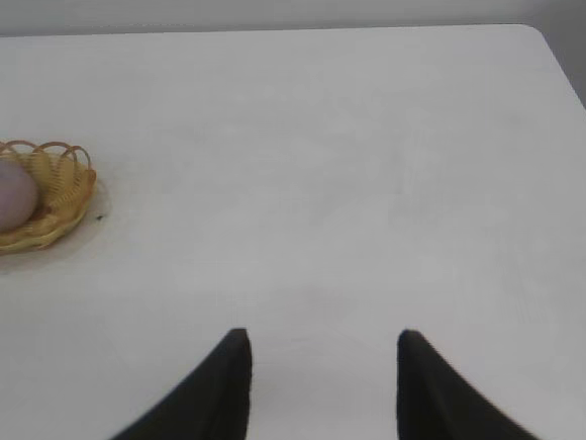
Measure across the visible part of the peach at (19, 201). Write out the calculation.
Actual size ≈ 5.1 cm
Edge pixels: (19, 165), (19, 226)
Size in pixels = 226 − 165 = 61 px
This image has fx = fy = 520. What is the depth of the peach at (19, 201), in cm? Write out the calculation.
Depth = focal length × actual size ÷ size in pixels = 520 × 5.1 ÷ 61 = 43.5 cm
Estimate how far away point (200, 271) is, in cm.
41.7
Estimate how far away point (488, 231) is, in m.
0.441
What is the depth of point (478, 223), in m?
0.447
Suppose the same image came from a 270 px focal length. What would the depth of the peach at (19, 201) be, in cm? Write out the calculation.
Depth = focal length × actual size ÷ size in pixels = 270 × 5.1 ÷ 61 = 22.6 cm
